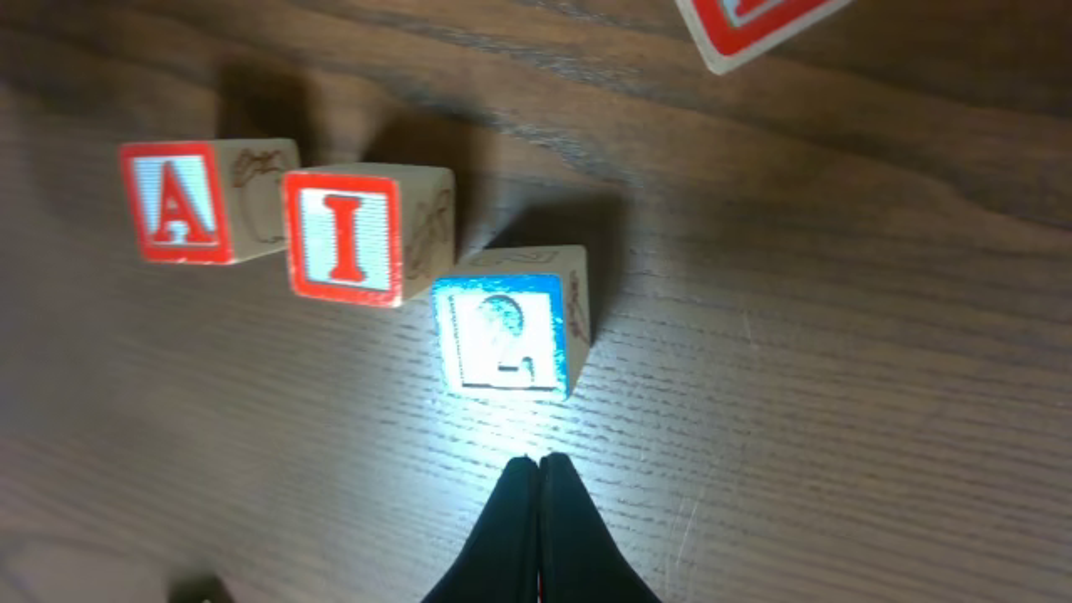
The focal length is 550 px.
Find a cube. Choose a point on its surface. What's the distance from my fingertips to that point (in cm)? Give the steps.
Where the fingertips would meet: at (529, 498), depth ≈ 9.5 cm
Cube: at (203, 185), depth ≈ 12.9 cm
Forward = object depth − fingertip depth = 12.9 − 9.5 = 3.4 cm
Right of the fingertips ≈ -7.8 cm
Down from the fingertips ≈ -6.2 cm
Total distance = √(forward² + right² + down²) = √(3.4² + (-7.8)² + (-6.2)²) = 10.5 cm
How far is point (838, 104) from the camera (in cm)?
11.6
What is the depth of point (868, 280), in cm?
12.4
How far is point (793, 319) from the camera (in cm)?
13.1
